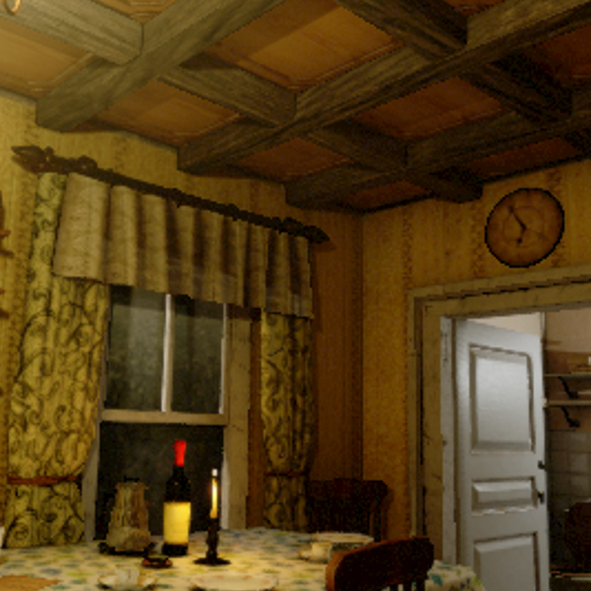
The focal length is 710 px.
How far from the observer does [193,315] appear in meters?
3.93

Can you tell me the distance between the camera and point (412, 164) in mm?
3876

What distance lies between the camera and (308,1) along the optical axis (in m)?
2.59

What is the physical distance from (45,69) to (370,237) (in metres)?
2.60

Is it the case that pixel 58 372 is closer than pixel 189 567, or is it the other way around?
pixel 189 567

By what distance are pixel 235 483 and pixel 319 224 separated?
70.0 inches

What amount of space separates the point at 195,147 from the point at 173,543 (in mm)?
2047

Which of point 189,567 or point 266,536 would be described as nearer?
point 189,567

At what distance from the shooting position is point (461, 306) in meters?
4.42

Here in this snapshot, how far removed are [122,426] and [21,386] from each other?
71 cm

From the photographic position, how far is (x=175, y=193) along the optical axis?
3.62 metres

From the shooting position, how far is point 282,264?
410cm

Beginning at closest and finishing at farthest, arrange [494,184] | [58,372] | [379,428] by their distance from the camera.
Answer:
[58,372], [494,184], [379,428]

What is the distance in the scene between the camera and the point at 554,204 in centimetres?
413

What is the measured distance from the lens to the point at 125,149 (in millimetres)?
3642

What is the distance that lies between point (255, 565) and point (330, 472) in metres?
1.80

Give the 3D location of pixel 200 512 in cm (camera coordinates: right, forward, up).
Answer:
(-54, 381, -119)

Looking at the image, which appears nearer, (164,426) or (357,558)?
(357,558)

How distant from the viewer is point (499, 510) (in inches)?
186

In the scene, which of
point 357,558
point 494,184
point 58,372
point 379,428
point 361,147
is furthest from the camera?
point 379,428

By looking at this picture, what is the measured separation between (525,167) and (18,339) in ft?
9.69

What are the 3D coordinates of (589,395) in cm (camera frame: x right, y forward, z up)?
(251, 652, -88)

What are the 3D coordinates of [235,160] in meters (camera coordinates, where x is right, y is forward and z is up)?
(-0.34, 3.76, 0.71)
